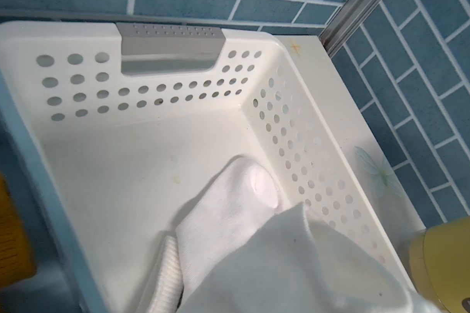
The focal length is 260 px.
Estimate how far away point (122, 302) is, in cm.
17.8
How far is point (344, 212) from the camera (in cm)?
24.4
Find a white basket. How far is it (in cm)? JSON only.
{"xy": [132, 161], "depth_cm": 21.6}
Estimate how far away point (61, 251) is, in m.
0.123
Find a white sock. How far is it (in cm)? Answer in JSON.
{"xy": [240, 201], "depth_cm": 25.6}
